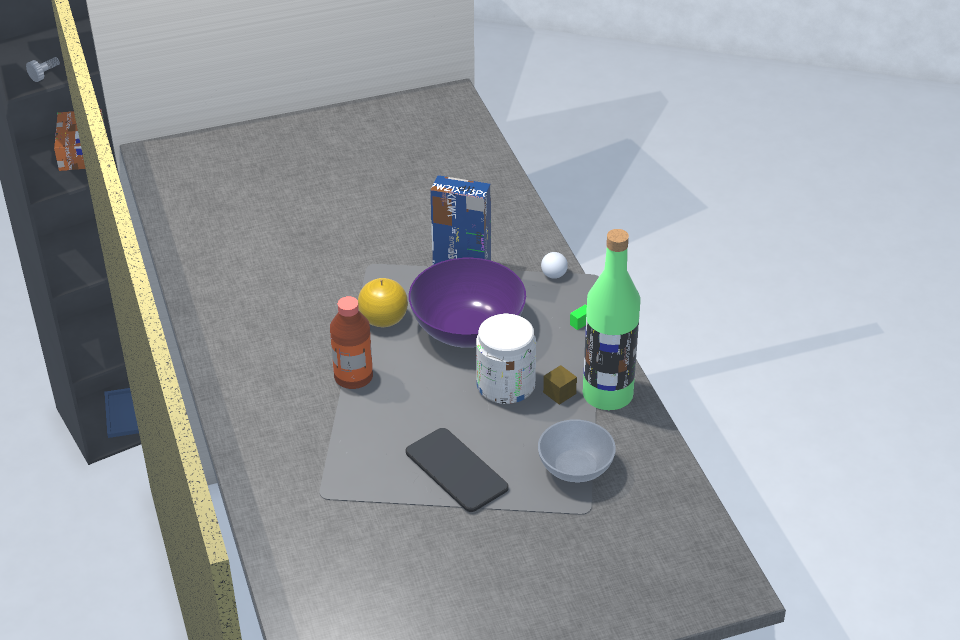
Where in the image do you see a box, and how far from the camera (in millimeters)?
[460,219], 2587 millimeters

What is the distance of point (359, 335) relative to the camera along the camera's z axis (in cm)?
243.4

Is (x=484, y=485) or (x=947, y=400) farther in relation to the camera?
(x=947, y=400)

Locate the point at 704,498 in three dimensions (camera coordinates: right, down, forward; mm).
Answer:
(315, 251, 2331)

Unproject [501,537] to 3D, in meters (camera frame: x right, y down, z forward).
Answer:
(0.030, 0.299, 2.279)

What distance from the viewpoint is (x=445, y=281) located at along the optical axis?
2.627 metres

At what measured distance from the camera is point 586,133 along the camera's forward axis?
179.75 inches

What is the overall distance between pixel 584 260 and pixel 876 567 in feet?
3.730

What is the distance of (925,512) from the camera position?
11.561ft

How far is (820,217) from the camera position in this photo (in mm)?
4281

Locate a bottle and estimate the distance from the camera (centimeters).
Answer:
(611,330), 235.5 centimeters

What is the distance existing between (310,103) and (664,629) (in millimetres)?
1317

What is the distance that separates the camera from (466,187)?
256.8 centimetres

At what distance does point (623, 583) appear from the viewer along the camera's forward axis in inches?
87.32

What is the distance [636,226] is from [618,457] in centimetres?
192.8

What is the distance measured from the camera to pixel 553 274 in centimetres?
266.4

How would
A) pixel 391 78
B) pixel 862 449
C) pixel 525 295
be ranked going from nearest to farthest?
pixel 525 295, pixel 391 78, pixel 862 449

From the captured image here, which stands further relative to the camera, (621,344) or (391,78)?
(391,78)

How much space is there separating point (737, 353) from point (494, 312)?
4.631 ft
